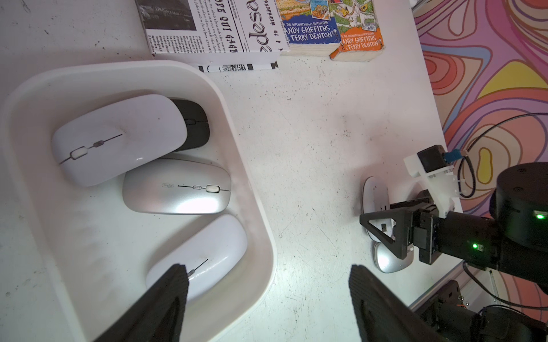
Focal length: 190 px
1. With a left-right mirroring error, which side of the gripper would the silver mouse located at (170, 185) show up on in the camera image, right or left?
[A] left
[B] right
B
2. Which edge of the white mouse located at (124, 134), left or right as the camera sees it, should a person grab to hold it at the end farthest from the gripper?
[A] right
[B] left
B
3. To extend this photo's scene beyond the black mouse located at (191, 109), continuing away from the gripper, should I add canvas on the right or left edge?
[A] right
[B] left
B
